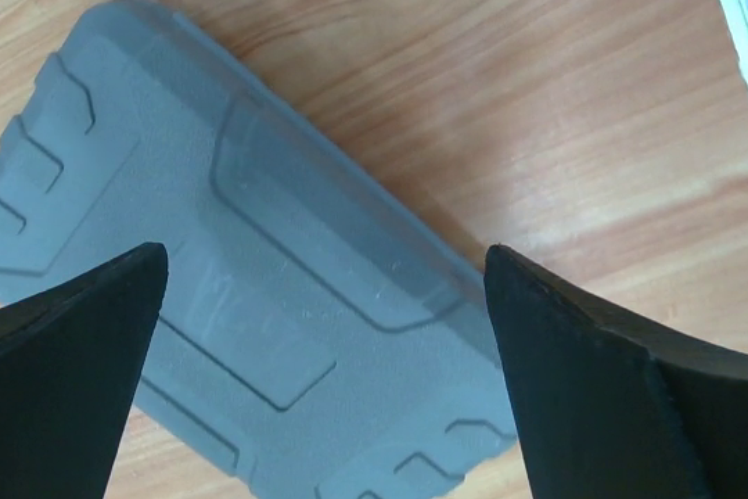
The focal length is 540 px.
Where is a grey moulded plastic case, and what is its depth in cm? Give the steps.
Location: (240, 330)
Endpoints: (25, 106), (474, 465)
Apparent size = √((474 − 25)² + (465 − 106)²) = 575 px
True size ≈ 19.0 cm
Distance from the camera = focal length × true size / apparent size = 540 × 19.0 / 575 = 17.8 cm
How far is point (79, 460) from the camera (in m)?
0.10
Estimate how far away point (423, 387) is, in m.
0.18
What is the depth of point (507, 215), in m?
0.21
